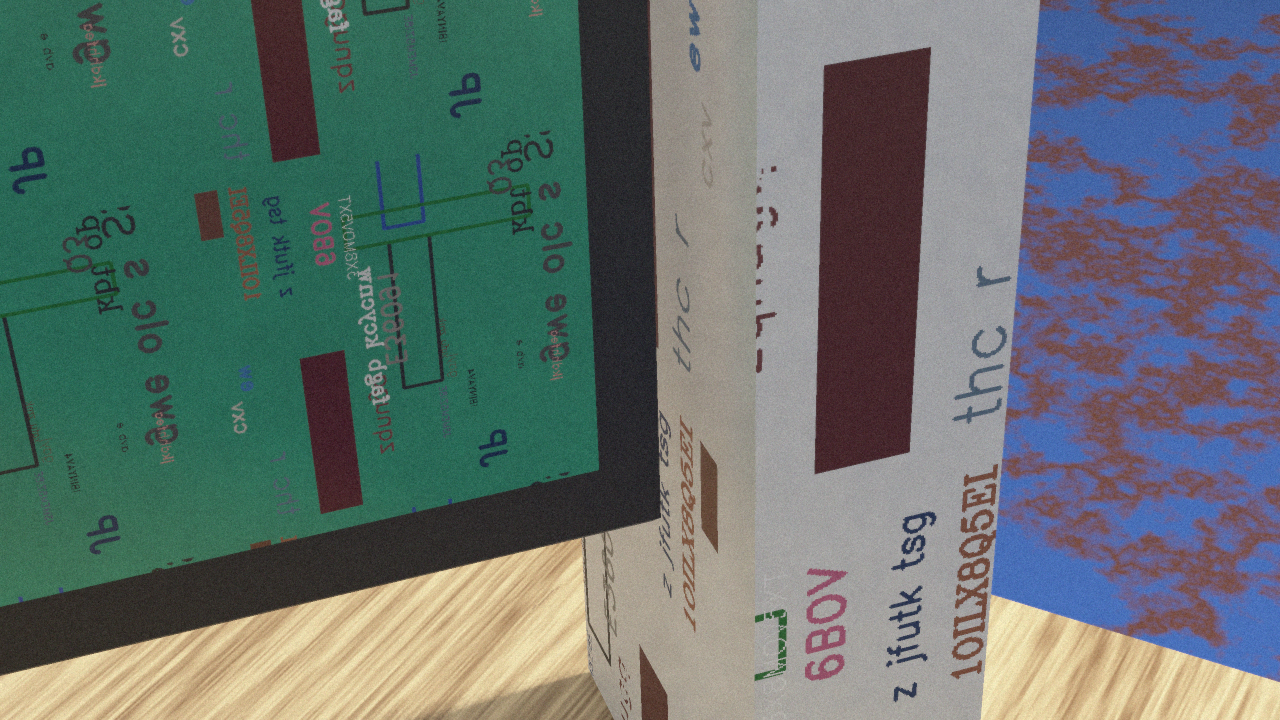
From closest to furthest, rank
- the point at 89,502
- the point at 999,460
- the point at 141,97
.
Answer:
the point at 141,97 < the point at 89,502 < the point at 999,460

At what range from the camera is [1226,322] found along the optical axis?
223.0 centimetres

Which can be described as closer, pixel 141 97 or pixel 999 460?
pixel 141 97

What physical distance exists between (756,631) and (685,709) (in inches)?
1.95

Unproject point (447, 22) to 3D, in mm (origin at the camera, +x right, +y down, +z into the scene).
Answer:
(-23, -40, 239)

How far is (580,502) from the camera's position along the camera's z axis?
0.28 m

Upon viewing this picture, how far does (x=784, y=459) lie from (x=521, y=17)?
7.2 cm

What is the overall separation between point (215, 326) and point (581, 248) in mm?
47

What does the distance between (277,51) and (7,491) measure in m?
0.07

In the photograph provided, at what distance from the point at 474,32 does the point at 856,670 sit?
11.6cm

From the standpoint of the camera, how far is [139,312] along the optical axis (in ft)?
0.80

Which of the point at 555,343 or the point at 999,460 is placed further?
the point at 999,460

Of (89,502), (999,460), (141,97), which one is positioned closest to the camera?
(141,97)

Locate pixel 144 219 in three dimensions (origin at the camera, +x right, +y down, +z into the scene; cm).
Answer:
(-5.8, -1.6, 23.8)

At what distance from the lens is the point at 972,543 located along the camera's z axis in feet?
0.97

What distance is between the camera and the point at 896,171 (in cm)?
25.8

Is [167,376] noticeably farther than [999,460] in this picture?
No

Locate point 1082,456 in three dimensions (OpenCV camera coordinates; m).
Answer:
(0.440, 0.096, 2.021)

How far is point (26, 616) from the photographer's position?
10.24 inches

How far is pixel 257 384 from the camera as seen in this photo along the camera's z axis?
254 millimetres

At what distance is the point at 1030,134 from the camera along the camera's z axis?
264.0 cm

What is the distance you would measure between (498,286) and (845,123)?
0.159ft

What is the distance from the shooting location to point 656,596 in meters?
0.34
